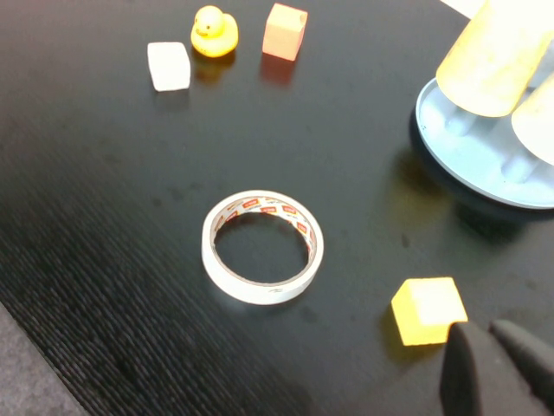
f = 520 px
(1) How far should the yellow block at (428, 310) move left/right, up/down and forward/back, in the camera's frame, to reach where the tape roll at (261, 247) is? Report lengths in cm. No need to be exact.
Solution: Left by 11 centimetres; up by 4 centimetres; forward by 4 centimetres
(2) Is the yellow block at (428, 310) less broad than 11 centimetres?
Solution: Yes
